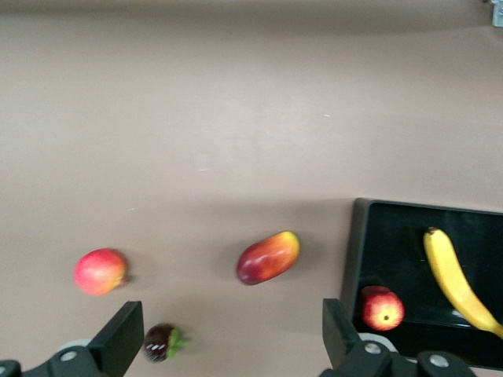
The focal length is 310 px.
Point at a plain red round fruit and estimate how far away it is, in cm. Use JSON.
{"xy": [99, 271], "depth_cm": 51.0}
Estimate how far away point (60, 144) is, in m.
0.550
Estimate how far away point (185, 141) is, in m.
0.537
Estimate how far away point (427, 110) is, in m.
0.511
